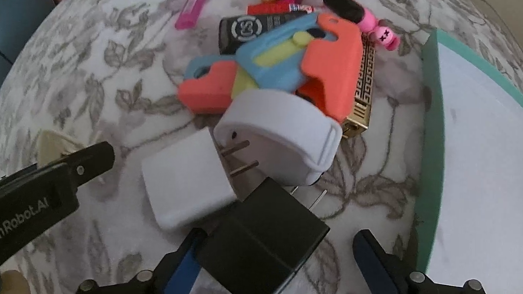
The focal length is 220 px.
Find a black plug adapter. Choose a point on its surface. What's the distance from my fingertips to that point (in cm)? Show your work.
Where the fingertips would meet: pixel (280, 231), depth ≈ 12.9 cm
Black plug adapter: pixel (270, 234), depth ≈ 9.2 cm
Forward = object depth − fingertip depth = 9.2 − 12.9 = -3.7 cm
Right of the fingertips ≈ -0.5 cm
Down from the fingertips ≈ -0.9 cm
Total distance = √(forward² + right² + down²) = √((-3.7)² + (-0.5)² + (-0.9)²) = 3.8 cm
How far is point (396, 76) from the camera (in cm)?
14.4
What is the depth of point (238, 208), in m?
0.10
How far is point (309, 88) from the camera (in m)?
0.11
